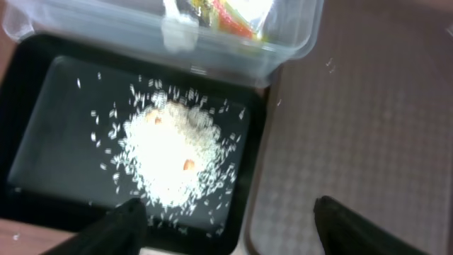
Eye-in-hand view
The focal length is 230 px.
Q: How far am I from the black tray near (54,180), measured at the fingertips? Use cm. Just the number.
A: 25.4
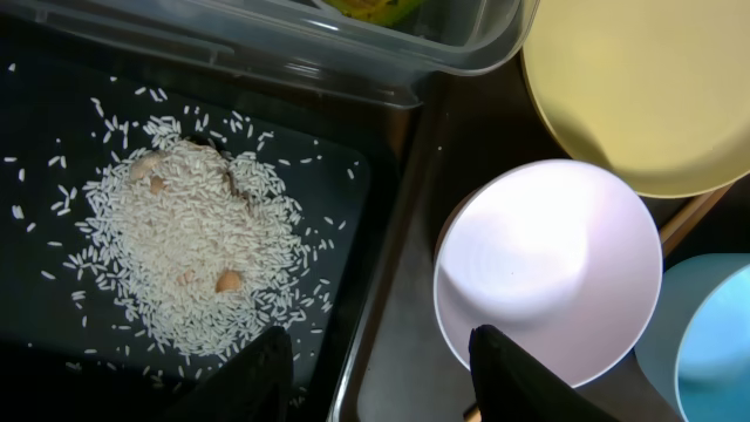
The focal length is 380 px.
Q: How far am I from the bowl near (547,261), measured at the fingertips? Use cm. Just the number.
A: 17.4
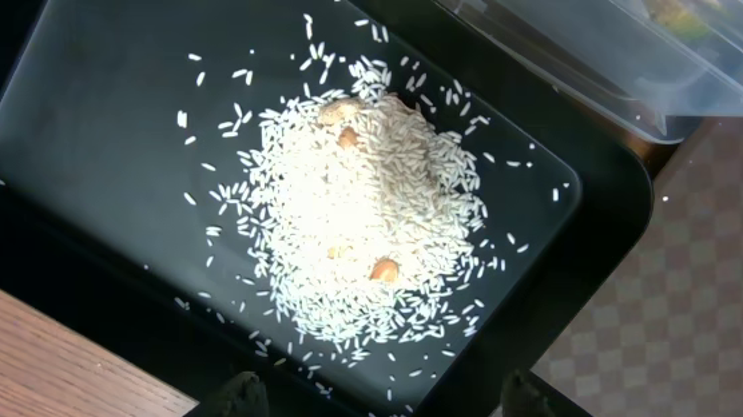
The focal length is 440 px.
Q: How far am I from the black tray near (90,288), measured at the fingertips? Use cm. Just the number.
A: 17.1
